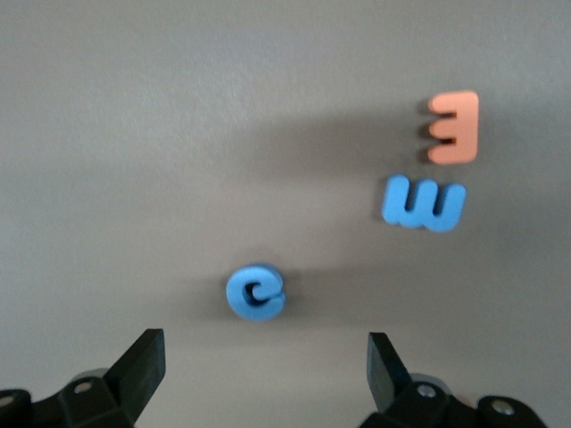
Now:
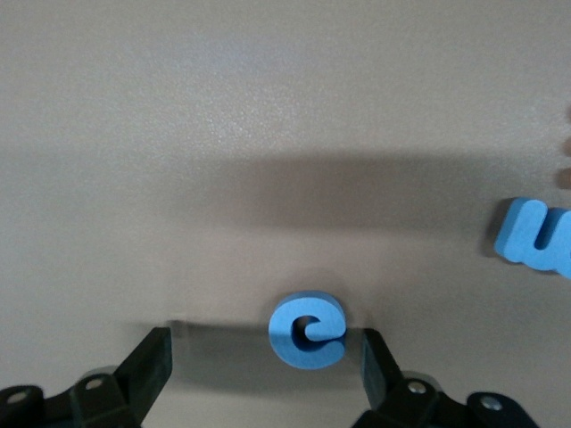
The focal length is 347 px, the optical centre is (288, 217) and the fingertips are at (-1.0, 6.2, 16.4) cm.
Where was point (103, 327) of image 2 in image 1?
[112, 314]
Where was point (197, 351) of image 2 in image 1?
[182, 320]
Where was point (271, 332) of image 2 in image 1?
[228, 297]
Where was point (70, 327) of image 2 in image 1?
[88, 317]
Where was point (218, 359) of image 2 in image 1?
[198, 323]
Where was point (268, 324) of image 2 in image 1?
[226, 291]
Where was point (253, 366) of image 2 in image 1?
[224, 324]
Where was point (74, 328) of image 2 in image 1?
[92, 318]
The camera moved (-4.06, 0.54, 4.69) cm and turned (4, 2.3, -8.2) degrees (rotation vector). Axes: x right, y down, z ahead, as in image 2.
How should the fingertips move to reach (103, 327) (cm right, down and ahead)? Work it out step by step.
Same point in image 1: (112, 314)
Lens distortion: small
With the camera's turn undone = (112, 314) rotated by (-4, -2.3, 8.2) degrees = (76, 315)
Disparity in x = 76 - 103 = -27 px
Pixels from centre = 76 - 288 = -212 px
Depth = (focal length * move right - pixels from centre * move ahead) / disparity = (347 * (-4.06) - (-212) * 4.69) / (-27) = (-1408.82 - (-994.28)) / (-27) = -414.54 / (-27) = 15.4 cm
Right of the camera = (x - centre x) * depth / focal length = (103 - 288) * 15.4 / 347 = -8.2 cm
Down from the camera = (y - centre y) * depth / focal length = (327 - 217) * 15.4 / 347 = 4.9 cm
Offset = (right, down, depth) - fingertips = (-8.2, 4.9, 15.4) - (-1.0, 6.2, 16.4) = (-7.2, -1.3, -1.0) cm
Between the fingers? no
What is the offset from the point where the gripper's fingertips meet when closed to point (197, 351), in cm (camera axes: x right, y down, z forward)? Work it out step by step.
Same point in image 1: (182, 320)
Lens distortion: small
With the camera's turn undone = (182, 320) rotated by (-4, -2.3, 8.2) degrees = (148, 331)
Disparity in x = 148 - 197 = -49 px
Pixels from centre = 148 - 288 = -140 px
Depth = (focal length * move right - pixels from centre * move ahead) / disparity = (347 * (-4.06) - (-140) * 4.69) / (-49) = (-1408.82 - (-656.6)) / (-49) = -752.22 / (-49) = 15.4 cm
Right of the camera = (x - centre x) * depth / focal length = (197 - 288) * 15.4 / 347 = -4.0 cm
Down from the camera = (y - centre y) * depth / focal length = (351 - 217) * 15.4 / 347 = 5.9 cm
Offset = (right, down, depth) - fingertips = (-4.0, 5.9, 15.4) - (-1.0, 6.2, 16.4) = (-3.0, -0.3, -1.0) cm
Between the fingers? maybe
